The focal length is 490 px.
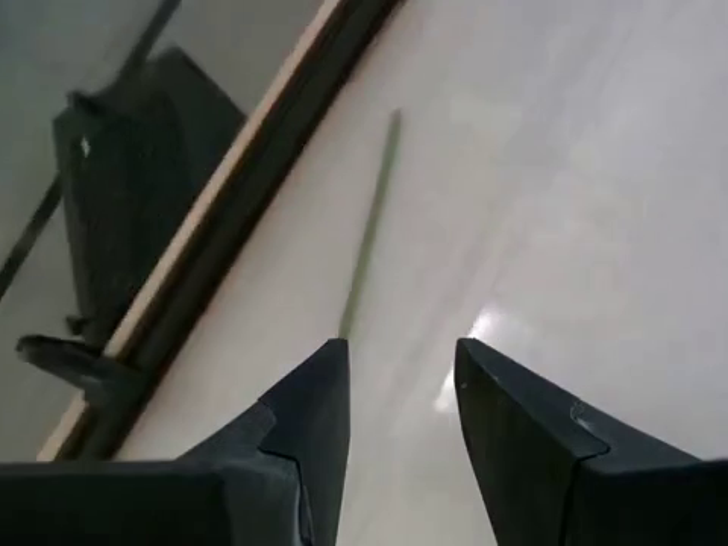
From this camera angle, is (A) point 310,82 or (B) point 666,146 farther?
(A) point 310,82

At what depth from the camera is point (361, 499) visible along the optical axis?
23.0cm

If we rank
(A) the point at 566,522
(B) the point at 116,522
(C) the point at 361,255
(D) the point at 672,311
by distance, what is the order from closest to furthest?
(B) the point at 116,522 → (A) the point at 566,522 → (D) the point at 672,311 → (C) the point at 361,255

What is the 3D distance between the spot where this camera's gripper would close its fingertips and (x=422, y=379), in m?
0.131

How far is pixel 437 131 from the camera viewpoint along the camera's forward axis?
0.878 ft

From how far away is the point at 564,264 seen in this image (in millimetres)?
229

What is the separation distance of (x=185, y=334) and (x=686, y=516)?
0.278m

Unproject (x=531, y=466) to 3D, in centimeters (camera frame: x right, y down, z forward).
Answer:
(2.4, 2.8, 7.0)

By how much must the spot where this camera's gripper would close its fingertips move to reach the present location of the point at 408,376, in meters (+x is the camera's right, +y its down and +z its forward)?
(0.013, 0.030, 0.129)

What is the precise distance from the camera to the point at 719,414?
195 mm

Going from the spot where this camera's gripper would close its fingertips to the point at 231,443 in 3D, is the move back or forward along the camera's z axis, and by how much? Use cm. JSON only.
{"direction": "back", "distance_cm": 4.7}

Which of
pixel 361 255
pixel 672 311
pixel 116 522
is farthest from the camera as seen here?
pixel 361 255

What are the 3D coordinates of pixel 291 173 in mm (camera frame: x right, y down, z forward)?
(-43, -59, 289)

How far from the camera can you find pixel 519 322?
8.99 inches

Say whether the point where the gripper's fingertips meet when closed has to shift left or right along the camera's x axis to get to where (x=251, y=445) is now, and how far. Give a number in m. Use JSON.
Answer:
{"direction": "left", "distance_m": 0.023}

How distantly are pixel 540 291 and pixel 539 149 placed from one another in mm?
73

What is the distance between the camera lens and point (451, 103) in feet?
0.882

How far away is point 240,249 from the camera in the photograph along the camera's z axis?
0.287m

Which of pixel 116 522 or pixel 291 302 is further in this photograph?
pixel 291 302

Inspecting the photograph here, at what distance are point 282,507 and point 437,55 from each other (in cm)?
27.7

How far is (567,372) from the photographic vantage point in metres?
0.216

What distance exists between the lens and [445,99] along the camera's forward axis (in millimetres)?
271

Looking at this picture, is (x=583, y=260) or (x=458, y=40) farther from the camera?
(x=458, y=40)

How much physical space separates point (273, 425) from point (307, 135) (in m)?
0.246

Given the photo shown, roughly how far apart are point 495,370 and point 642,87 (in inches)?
8.49

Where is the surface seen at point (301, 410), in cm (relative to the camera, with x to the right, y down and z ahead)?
(-0.9, 2.0, 7.1)

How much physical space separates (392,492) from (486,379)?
16.4 centimetres
